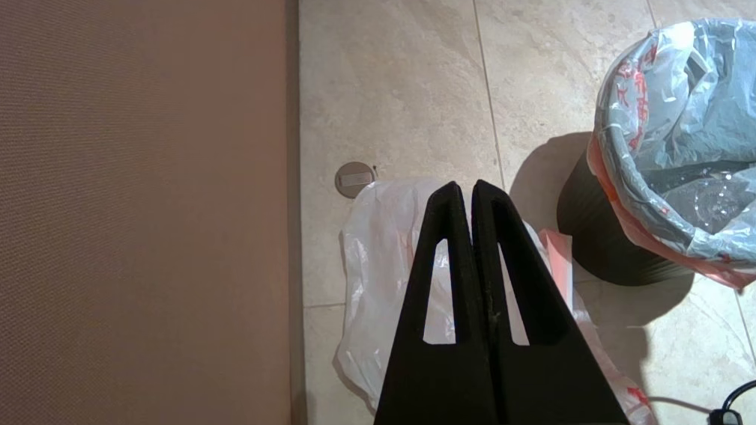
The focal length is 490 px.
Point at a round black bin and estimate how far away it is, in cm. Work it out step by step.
Location: (621, 262)
Edges: (562, 188), (649, 283)
Apparent size = √((649 - 562)² + (283 - 188)²) = 129 px
Actual size ≈ 17.5 cm
Distance = focal length · actual size / apparent size = 490 · 17.5 / 129 = 66.5 cm
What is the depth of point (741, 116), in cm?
52.4
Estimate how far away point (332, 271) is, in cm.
67.9
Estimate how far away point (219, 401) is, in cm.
40.3
